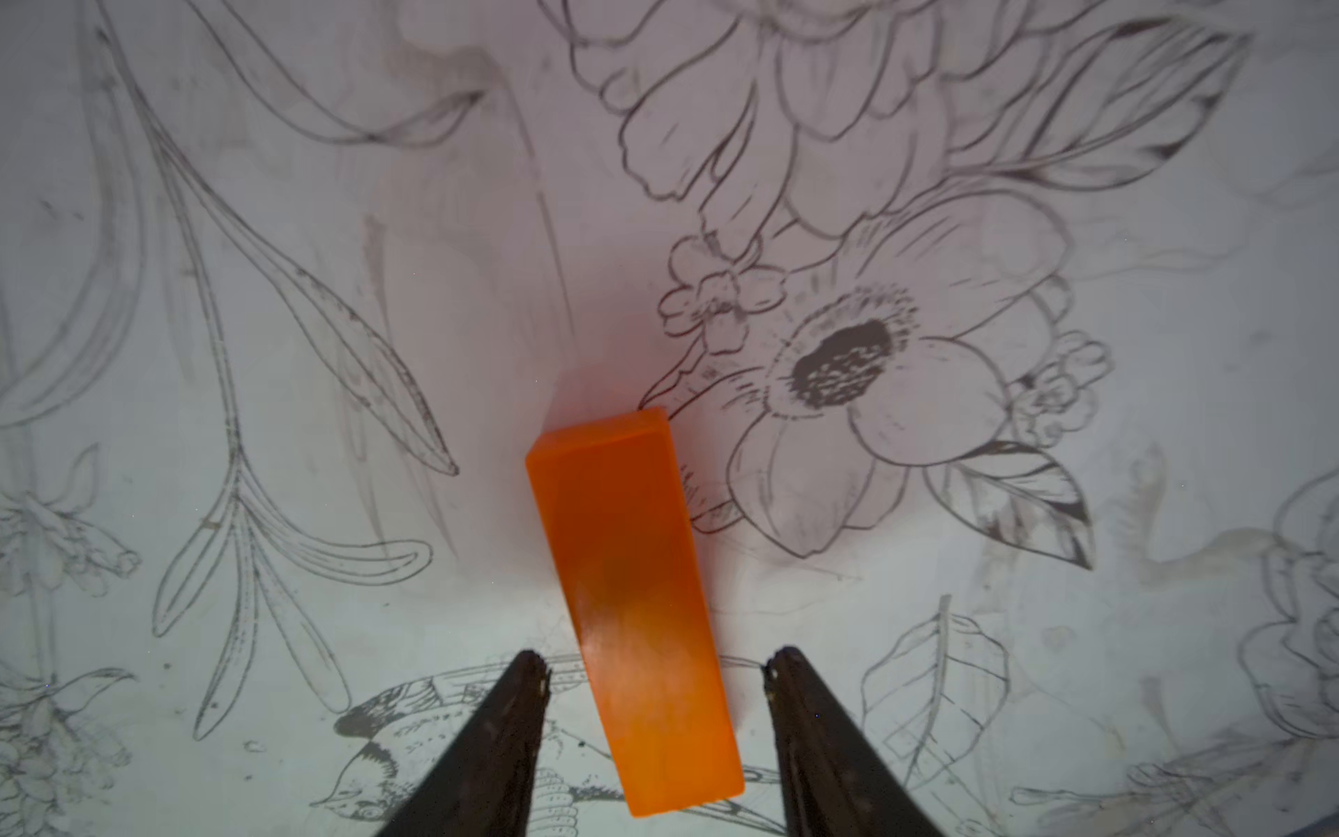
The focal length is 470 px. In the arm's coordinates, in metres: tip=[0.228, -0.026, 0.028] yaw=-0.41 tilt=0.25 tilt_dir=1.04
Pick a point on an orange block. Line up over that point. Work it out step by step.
Orange block: at (631, 602)
Going straight down, the gripper lands at: (661, 648)
Offset right in the image ≈ -0.007 m
Offset up in the image ≈ 0.011 m
Image right, in the arm's axes = (cos(yaw), sin(yaw)) = (cos(-0.41), sin(-0.41)) = (0.917, -0.399)
Image up, in the arm's axes = (-sin(yaw), cos(yaw)) = (0.399, 0.917)
Move = offset right × image right + offset up × image up = -0.007 × (0.917, -0.399) + 0.011 × (0.399, 0.917) = (-0.002, 0.013) m
Target = tip + move = (0.228, -0.026) + (-0.002, 0.013) = (0.226, -0.013) m
Distance to move = √((-0.002)² + 0.013²) = 0.013 m
Already lined up (within 0.02 m)? 0.013 < 0.02, so yes
